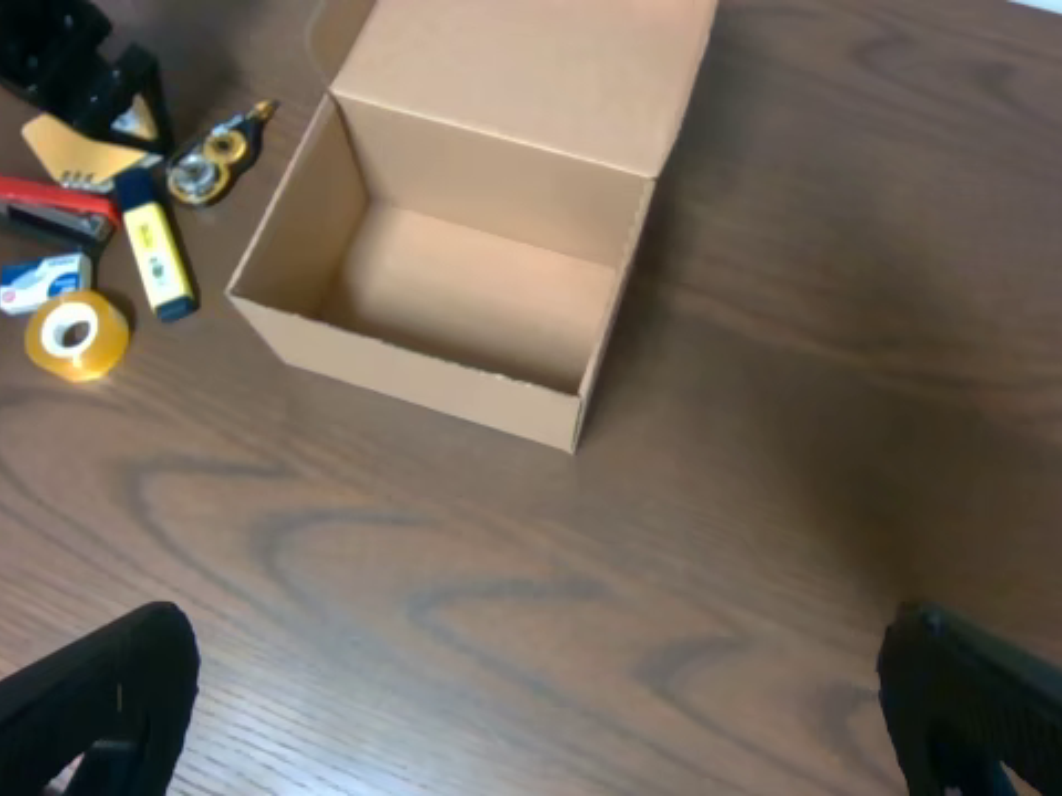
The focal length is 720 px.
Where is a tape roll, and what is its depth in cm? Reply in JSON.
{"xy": [78, 330], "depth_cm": 45.5}
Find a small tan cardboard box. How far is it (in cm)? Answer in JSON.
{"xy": [428, 286], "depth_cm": 47.3}
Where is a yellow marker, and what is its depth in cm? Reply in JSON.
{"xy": [138, 197], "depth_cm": 47.9}
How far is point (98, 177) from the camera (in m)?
0.49
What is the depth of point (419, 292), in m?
0.47
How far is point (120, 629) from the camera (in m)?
0.08
